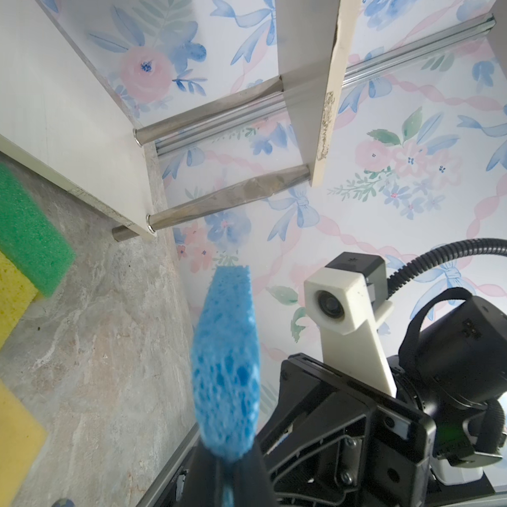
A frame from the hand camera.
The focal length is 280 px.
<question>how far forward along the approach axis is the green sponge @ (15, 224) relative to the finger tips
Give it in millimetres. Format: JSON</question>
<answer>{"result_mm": 202}</answer>
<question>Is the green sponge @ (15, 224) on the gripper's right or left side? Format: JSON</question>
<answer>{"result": "left"}</answer>
